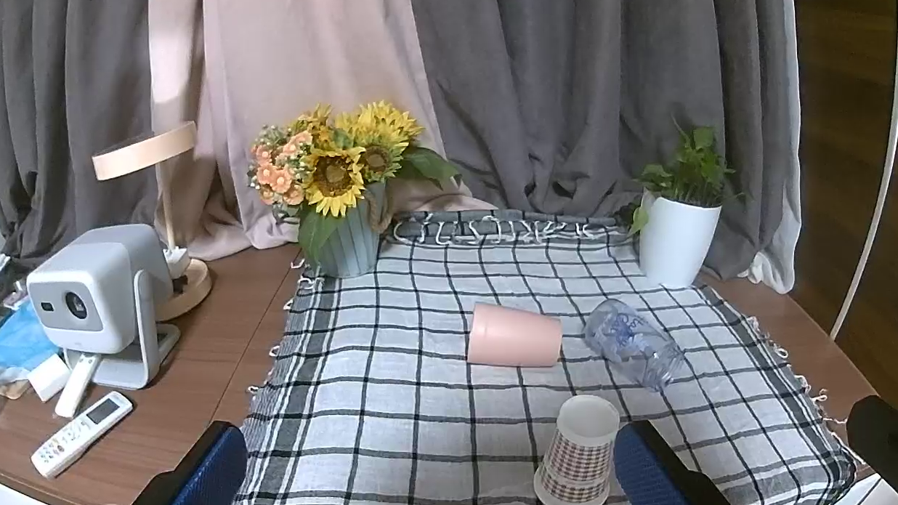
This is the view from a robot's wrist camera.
Does moving the projector to the image centre require increasing its x-coordinate? Return JSON. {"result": "yes"}
To put the projector dead centre, is aiming the camera a bit more to the left the correct fix? Return JSON. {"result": "yes"}
If the camera had to face the white plant pot @ (x=679, y=233) squarely, which way would it rotate, left or right? Return JSON. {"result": "right"}
Picture a shutter sliding up over the image from the bottom. Which gets covered first: the pink cup @ (x=514, y=337) or the checked paper cup @ (x=577, y=455)? Return JSON. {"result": "the checked paper cup"}
